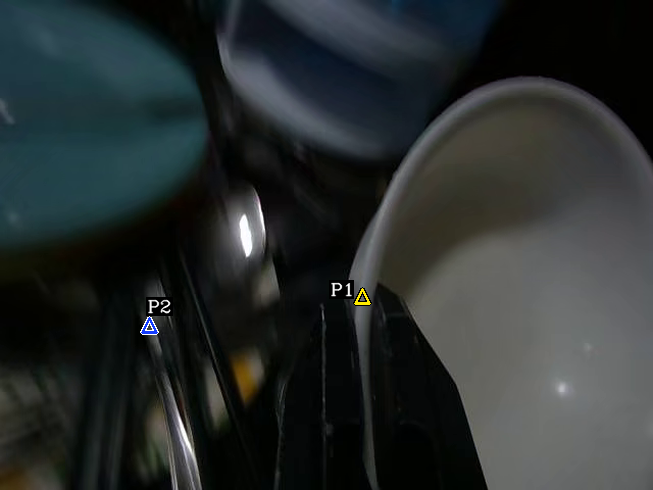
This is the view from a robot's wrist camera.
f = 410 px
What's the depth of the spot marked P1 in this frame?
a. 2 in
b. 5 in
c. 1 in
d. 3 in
d. 3 in
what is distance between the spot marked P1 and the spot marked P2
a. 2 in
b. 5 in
b. 5 in
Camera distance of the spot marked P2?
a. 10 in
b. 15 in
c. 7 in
c. 7 in
